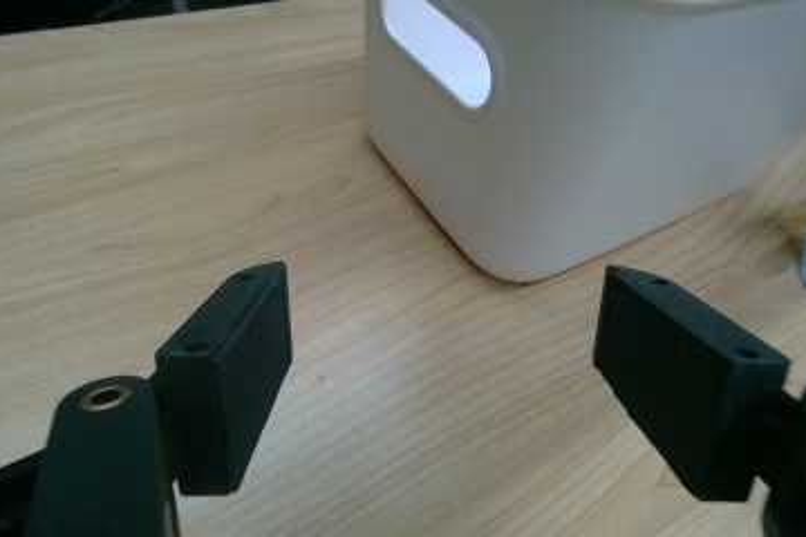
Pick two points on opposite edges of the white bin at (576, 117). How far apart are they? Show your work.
Actual span ≈ 25.8 cm
Opposite edges: (372, 140), (795, 140)
Span in pixels = 795 − 372 = 423 px
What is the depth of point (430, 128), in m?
0.232
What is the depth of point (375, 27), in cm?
24.4
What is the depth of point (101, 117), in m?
0.302
